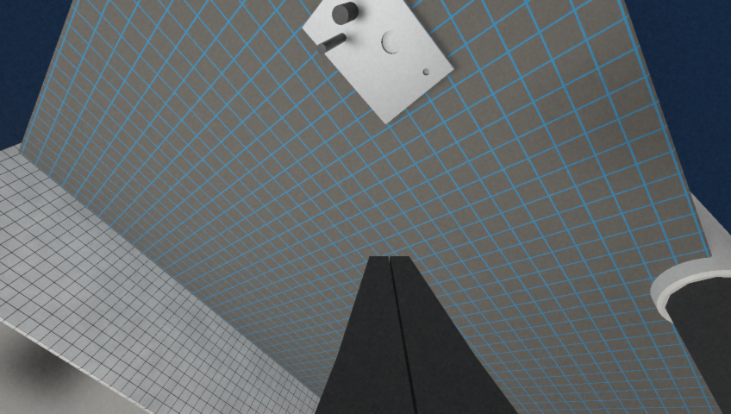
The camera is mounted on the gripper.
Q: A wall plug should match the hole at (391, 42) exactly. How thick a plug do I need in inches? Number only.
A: 0.7
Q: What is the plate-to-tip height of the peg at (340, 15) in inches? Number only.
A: 1.1
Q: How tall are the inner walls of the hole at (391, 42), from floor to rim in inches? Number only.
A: 0.2
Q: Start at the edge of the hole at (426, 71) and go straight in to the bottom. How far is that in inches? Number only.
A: 0.2
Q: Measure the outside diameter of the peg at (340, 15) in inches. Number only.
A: 0.5
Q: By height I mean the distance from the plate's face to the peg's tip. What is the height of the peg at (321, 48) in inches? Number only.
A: 1.9
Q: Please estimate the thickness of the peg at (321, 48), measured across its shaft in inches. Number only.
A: 0.3
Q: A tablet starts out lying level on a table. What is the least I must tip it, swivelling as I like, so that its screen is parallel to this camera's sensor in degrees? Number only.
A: 40
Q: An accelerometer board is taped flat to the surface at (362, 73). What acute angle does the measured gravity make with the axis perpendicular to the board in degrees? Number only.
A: 0
